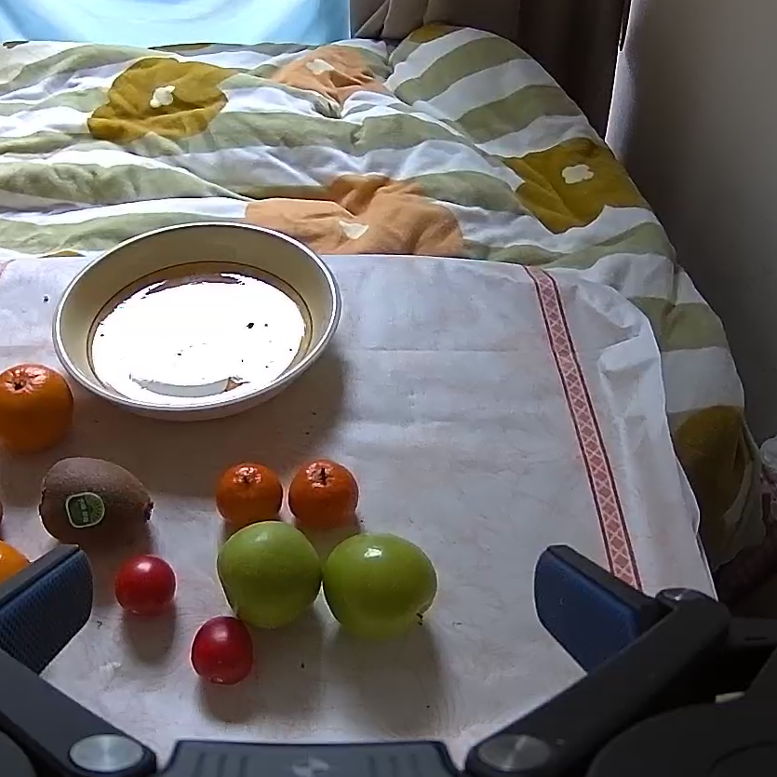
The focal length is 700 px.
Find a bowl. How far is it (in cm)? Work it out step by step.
Pixel: (196, 321)
Opposite edges: (55, 321), (338, 321)
Span in the image = 338 - 55 = 283 px
Actual span ≈ 20.0 cm
Distance from the camera = focal length * actual span / span in the image = 700 * 20.0 / 283 = 49.5 cm
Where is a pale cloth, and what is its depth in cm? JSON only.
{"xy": [435, 393], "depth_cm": 46.6}
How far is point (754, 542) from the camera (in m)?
0.73
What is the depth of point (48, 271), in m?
0.56
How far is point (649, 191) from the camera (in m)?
1.27
